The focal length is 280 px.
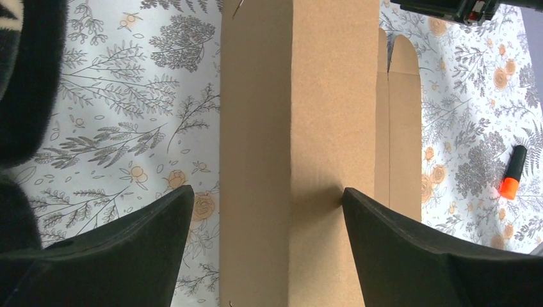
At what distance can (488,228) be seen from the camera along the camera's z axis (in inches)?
19.21

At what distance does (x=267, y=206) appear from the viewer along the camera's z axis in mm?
164

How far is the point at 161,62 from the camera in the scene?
28.0 centimetres

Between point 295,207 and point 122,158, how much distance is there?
0.204m

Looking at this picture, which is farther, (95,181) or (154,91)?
(154,91)

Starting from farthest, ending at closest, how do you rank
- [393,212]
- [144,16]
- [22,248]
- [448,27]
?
[448,27]
[144,16]
[22,248]
[393,212]

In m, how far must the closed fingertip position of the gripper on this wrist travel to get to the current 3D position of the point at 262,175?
0.026

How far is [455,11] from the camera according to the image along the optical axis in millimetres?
281

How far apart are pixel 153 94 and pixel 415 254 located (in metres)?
0.273

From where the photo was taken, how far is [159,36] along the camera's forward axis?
0.916ft

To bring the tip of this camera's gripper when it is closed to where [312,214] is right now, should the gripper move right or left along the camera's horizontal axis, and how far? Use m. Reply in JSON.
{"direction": "right", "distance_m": 0.023}

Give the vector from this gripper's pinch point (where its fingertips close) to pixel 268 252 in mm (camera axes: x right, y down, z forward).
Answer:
(0, 37, 11)

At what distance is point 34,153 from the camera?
0.237m

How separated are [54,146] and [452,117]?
1.768 feet

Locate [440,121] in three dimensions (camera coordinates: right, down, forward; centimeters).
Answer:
(27.2, -5.6, 44.1)

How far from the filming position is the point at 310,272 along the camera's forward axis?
143 mm

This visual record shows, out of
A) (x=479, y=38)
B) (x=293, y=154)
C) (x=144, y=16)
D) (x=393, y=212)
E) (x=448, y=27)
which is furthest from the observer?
(x=479, y=38)

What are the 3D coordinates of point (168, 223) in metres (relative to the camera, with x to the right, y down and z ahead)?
(-0.043, 0.028, 0.113)

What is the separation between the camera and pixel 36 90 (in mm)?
232

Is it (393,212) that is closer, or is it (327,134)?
(393,212)

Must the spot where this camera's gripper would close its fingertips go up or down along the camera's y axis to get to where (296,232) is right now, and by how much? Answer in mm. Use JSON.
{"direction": "down", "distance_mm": 20}

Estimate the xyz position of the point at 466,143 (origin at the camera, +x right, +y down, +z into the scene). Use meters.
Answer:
(0.331, -0.022, 0.466)

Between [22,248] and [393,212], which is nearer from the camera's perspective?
[393,212]

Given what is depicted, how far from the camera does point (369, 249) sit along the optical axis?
0.109 meters

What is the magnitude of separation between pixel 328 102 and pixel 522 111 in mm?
602

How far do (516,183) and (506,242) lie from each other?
11.2 centimetres

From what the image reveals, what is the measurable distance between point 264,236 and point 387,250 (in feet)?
0.289
